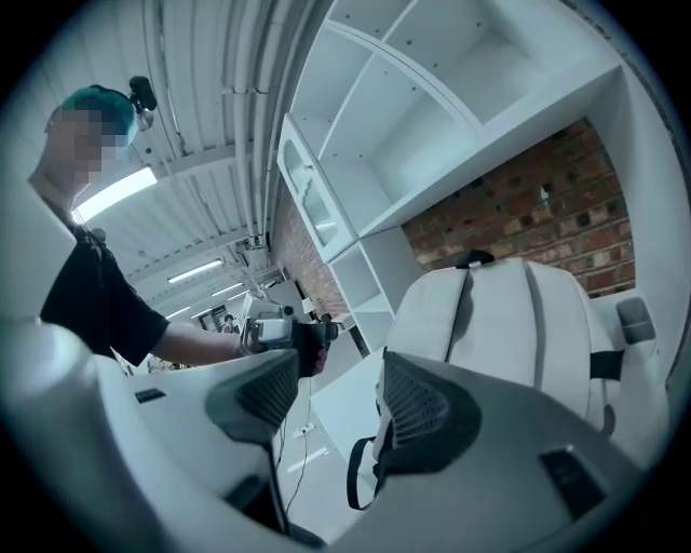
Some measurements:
From the viewpoint, the spot at x=221, y=271 is farther than the spot at x=283, y=158 by approximately 2.7 m.
The estimated distance from the spot at x=334, y=290 to the spot at x=268, y=237 is 2.6 m.
From the look of it, the spot at x=428, y=218 is 0.6 m from the camera.
The camera depth at the spot at x=334, y=290 is 1.6 m.
In the comparison between the spot at x=332, y=231 and the spot at x=216, y=262, the closer to the camera is the spot at x=332, y=231.
